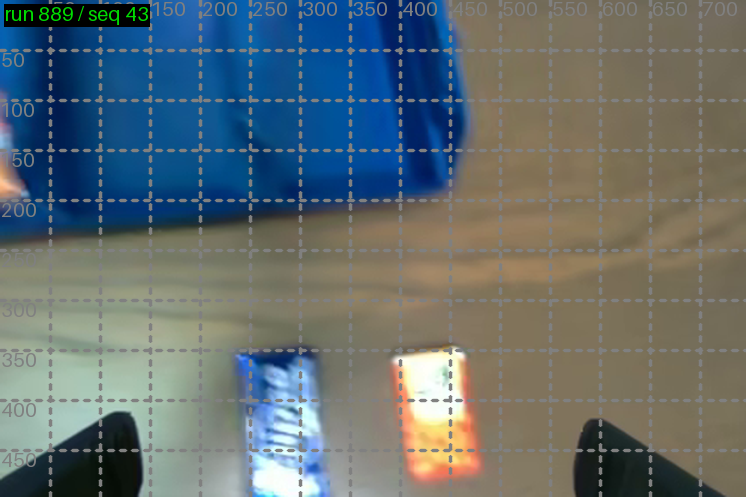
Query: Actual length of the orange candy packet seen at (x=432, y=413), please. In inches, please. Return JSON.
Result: {"estimate_in": 2.5}
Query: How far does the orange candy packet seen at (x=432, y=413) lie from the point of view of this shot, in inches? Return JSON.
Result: {"estimate_in": 11.2}
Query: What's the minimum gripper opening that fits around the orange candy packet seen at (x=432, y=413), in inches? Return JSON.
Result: {"estimate_in": 1.5}
